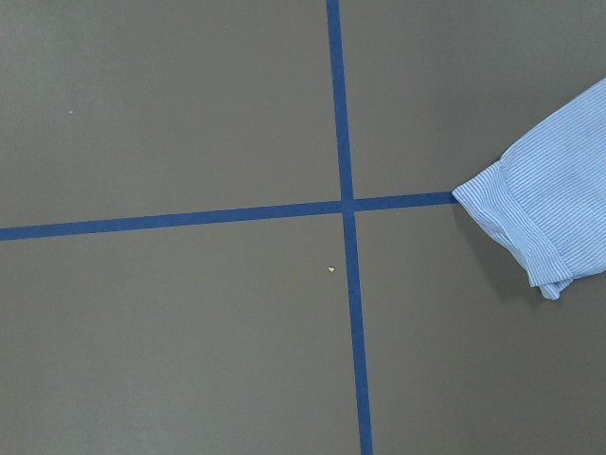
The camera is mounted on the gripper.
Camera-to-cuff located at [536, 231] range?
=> Roughly 34.7 cm.
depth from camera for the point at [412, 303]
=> Its depth is about 35.5 cm.
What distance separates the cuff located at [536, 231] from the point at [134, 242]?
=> Straight line: 32.1 cm.
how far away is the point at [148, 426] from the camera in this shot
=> 36.1 cm, roughly.
